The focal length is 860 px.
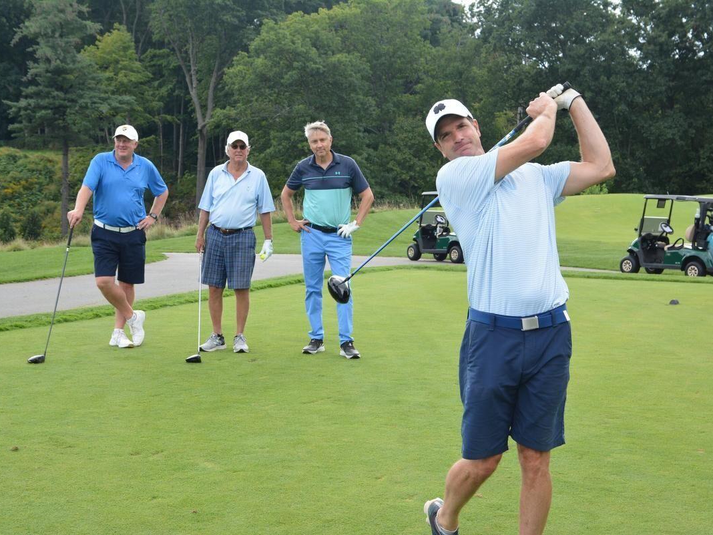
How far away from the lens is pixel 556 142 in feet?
182

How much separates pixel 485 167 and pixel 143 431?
8.55 feet

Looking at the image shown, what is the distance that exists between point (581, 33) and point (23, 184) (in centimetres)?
3652

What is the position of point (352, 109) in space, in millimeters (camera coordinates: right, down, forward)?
(-253, -9268, 50698)

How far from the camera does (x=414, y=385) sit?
575 centimetres

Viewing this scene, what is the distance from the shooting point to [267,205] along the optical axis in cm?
766

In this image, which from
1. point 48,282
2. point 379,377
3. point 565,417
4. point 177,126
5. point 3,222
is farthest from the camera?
point 177,126

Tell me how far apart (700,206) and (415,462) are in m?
14.6

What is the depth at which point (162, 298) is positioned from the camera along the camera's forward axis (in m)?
10.4

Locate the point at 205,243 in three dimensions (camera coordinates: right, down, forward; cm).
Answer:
(-136, -22, 775)

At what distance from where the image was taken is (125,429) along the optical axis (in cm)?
469

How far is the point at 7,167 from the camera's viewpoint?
5263cm

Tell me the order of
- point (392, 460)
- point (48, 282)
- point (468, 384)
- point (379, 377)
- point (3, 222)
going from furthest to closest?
point (3, 222) > point (48, 282) > point (379, 377) > point (392, 460) > point (468, 384)

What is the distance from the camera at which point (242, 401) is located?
17.7 ft

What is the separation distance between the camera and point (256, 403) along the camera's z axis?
17.6 ft

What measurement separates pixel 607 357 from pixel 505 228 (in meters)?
4.20

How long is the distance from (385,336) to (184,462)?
3848 millimetres

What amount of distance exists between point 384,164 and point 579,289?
142ft

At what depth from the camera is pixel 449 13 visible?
79.6 m

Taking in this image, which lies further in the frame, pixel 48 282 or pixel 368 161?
pixel 368 161

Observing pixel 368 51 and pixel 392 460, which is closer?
pixel 392 460

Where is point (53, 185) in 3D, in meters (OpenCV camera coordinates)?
(-18.55, -5.03, 53.12)

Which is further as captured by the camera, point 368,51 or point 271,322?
point 368,51
